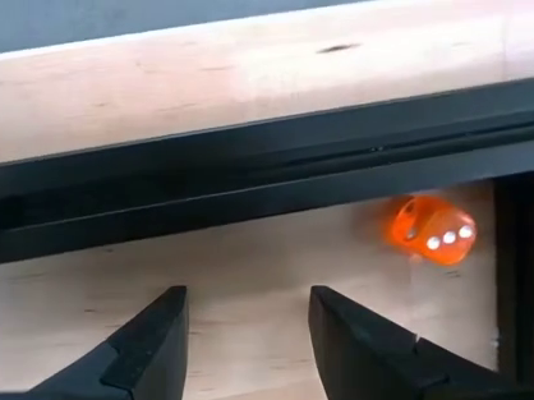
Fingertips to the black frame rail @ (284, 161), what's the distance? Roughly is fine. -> 4 centimetres.
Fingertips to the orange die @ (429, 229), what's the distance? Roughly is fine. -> 5 centimetres.
